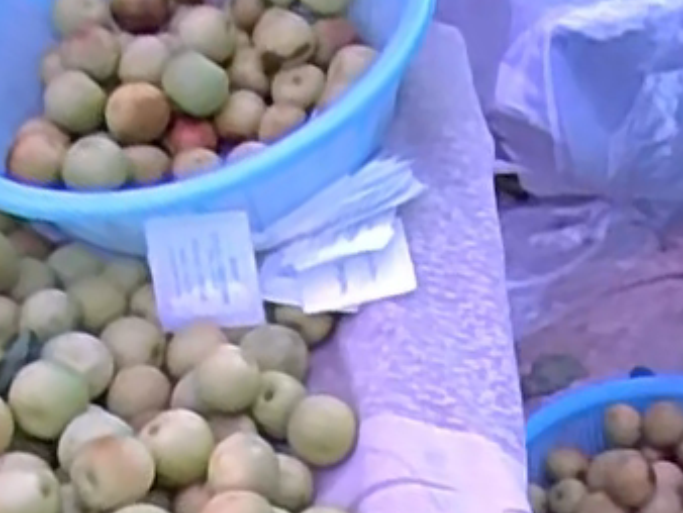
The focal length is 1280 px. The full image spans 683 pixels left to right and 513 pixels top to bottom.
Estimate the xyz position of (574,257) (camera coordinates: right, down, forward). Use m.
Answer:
(0.222, 0.001, 1.208)

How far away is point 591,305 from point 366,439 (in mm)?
677

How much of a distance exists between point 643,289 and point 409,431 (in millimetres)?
717

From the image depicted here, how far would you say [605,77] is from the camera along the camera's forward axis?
3.723 ft

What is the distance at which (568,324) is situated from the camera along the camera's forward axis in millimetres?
1169

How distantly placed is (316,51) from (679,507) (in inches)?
16.78

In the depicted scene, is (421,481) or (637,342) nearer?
(421,481)

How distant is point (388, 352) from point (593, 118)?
0.611 meters

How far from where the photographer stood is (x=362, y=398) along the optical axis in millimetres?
565

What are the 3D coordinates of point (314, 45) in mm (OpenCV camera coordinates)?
(-15, -118, 720)

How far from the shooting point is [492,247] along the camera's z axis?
2.108 ft

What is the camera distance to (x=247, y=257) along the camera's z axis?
2.014 ft

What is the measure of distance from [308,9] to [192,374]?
0.865ft

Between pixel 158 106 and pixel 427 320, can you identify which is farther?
pixel 158 106

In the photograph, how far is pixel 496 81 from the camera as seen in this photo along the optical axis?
3.642 ft

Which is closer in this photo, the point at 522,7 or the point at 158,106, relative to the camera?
the point at 158,106

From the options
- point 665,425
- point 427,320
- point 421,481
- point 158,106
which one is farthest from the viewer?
point 665,425

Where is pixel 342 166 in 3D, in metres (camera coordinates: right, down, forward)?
(0.001, -0.045, 0.641)

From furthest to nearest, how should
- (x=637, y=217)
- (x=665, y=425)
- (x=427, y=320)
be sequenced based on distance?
(x=637, y=217) → (x=665, y=425) → (x=427, y=320)

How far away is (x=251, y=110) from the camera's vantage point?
712 millimetres

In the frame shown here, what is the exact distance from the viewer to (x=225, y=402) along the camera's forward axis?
0.570m

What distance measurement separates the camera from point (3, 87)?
2.393 ft

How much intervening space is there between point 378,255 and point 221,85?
0.151 metres
